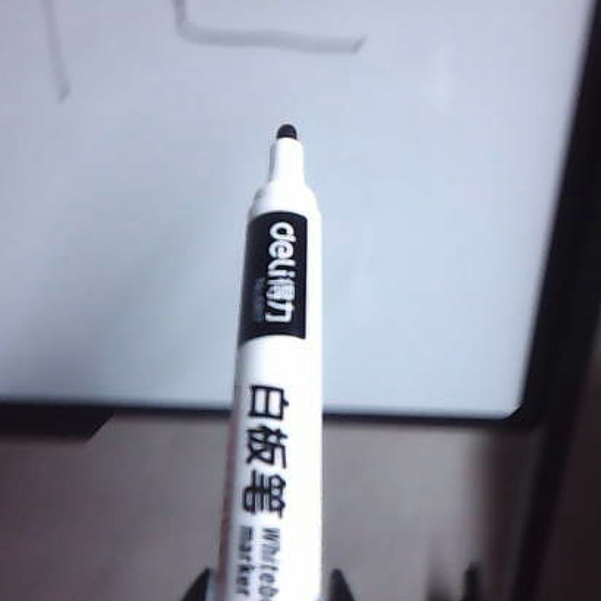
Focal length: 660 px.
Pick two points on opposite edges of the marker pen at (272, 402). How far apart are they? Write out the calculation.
Physical size ≈ 1.4 cm
Opposite edges: (233, 399), (322, 407)
Size in the image = sqrt((322 - 233)^2 + (407 - 399)^2) = 89 px
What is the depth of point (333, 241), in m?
0.410
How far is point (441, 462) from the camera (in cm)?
139.0
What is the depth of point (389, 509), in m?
1.306
